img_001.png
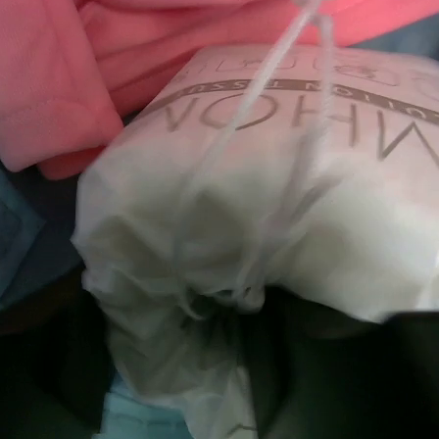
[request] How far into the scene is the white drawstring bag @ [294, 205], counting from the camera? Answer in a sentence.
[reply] From the viewpoint of this photo, the white drawstring bag @ [294, 205] is 8.0 cm away.
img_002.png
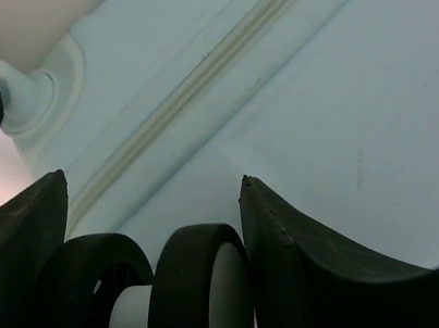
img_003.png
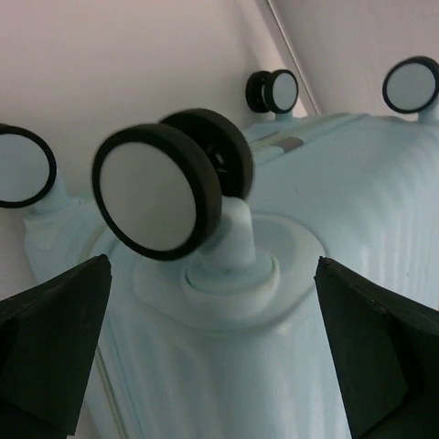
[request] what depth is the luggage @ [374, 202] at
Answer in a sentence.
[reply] The luggage @ [374, 202] is at a depth of 23.9 cm.
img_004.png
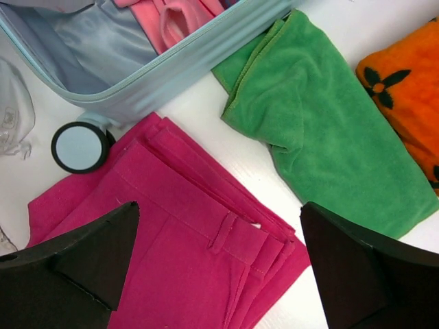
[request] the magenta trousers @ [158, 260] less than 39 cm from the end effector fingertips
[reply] yes
